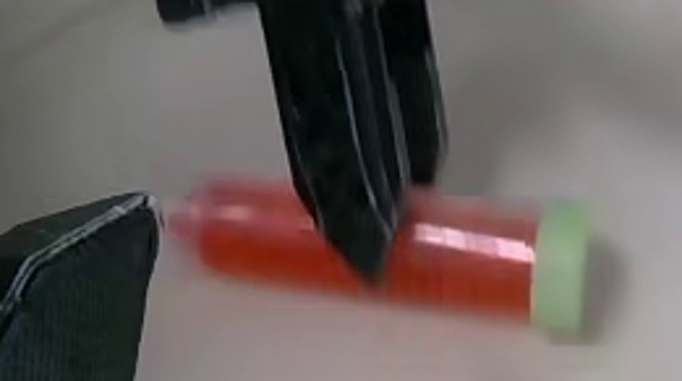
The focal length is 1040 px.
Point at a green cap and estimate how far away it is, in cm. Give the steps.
Pixel: (565, 230)
Edge pixels: (556, 333), (566, 200)
Apparent size = √((566 - 556)² + (333 - 200)²) = 133 px
Actual size ≈ 3.4 cm
Depth = focal length · actual size / apparent size = 1040 · 3.4 / 133 = 26.6 cm
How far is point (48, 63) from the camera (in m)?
0.35
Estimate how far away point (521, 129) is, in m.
0.34
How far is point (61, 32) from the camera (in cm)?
36.9
